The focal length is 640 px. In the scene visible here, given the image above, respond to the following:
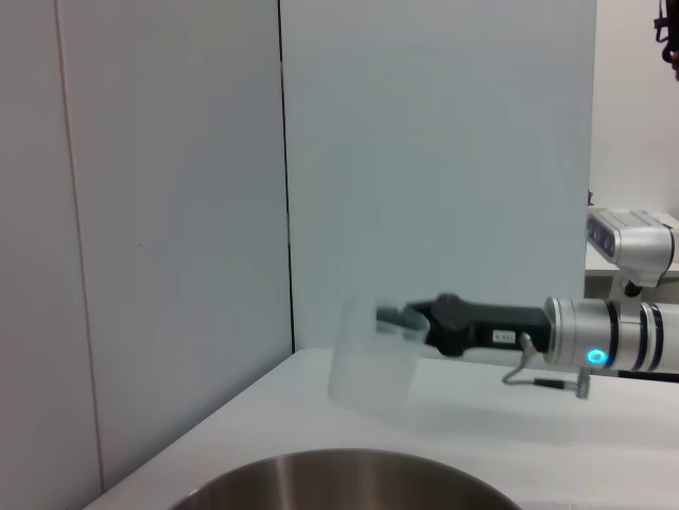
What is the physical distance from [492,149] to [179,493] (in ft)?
1.760

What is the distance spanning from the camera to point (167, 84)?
645mm

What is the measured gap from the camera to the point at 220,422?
28.26 inches

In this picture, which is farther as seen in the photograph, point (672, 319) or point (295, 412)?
point (295, 412)

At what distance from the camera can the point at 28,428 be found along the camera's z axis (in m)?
0.508

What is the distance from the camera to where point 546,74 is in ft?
2.545

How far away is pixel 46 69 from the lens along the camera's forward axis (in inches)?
19.91

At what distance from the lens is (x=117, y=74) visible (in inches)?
22.80

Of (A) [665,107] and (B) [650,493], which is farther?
(A) [665,107]

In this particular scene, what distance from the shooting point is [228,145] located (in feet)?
2.494

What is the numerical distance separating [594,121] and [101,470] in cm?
227.5

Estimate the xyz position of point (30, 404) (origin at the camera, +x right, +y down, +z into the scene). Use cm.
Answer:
(-23.6, 11.4, 50.9)

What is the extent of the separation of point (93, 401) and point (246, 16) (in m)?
0.479

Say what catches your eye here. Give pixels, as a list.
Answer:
- grain cup (375, 354)

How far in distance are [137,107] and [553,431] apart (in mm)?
520

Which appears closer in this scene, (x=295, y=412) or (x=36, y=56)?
(x=36, y=56)

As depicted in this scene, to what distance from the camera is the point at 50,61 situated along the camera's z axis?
20.03 inches

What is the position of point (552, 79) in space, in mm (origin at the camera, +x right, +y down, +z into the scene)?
(261, -212, 775)
